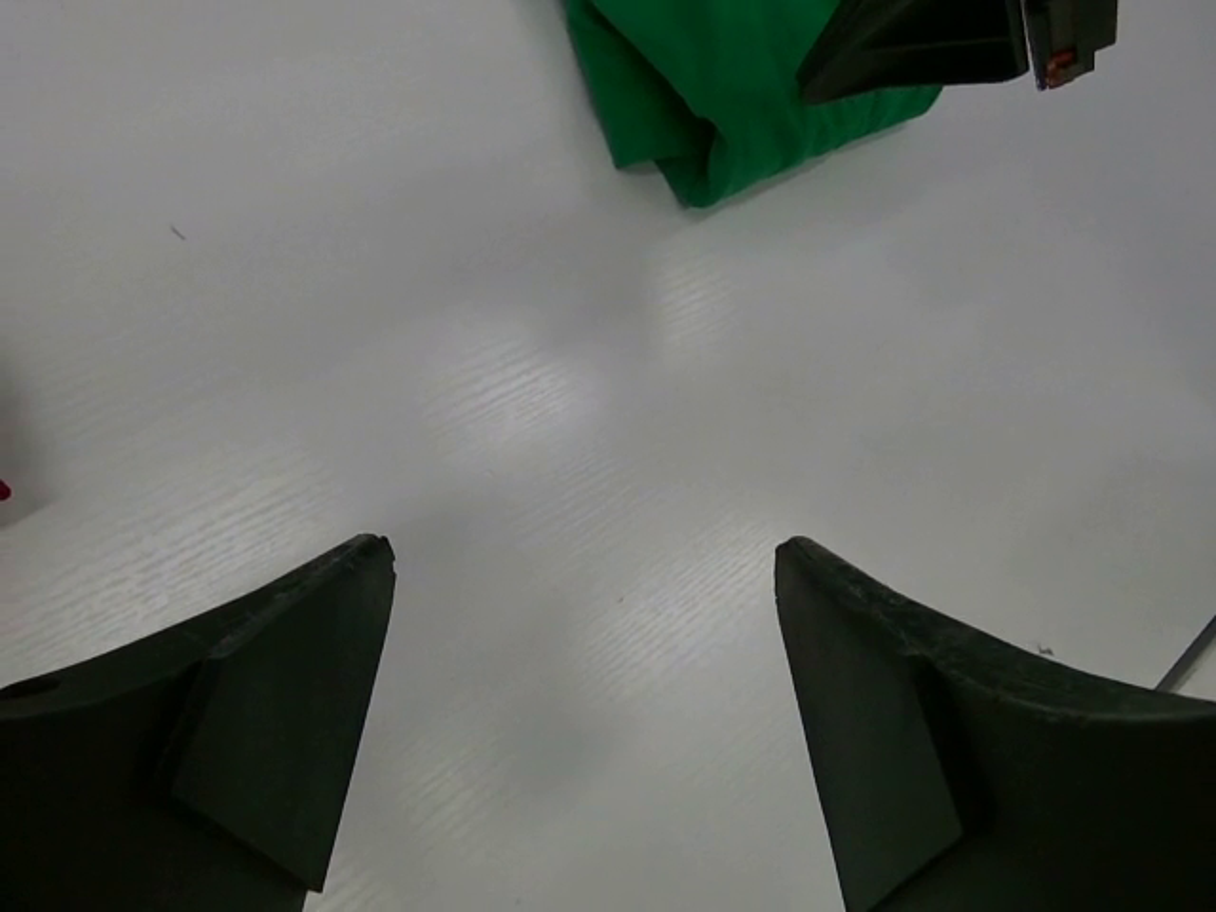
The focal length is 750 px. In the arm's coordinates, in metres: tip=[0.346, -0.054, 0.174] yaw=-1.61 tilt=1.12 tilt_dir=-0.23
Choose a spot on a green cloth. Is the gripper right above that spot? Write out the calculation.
Green cloth: at (690, 76)
Spot straight below the gripper: (455, 581)
Gap right in the picture ≈ 0.086 m
Gap up in the picture ≈ 0.215 m
Picture right, in the arm's axes = (cos(yaw), sin(yaw)) = (cos(-1.61), sin(-1.61)) = (-0.039, -0.999)
Picture up, in the arm's axes = (-sin(yaw), cos(yaw)) = (0.999, -0.039)
Move = gap right × picture right + gap up × picture up = 0.086 × (-0.039, -0.999) + 0.215 × (0.999, -0.039) = (0.211, -0.094) m
New position = tip + move = (0.346, -0.054) + (0.211, -0.094) = (0.557, -0.148) m
Length of the move = √(0.211² + (-0.094)²) = 0.231 m
Lined up (within 0.02 m)? 0.231 ≥ 0.02, so no
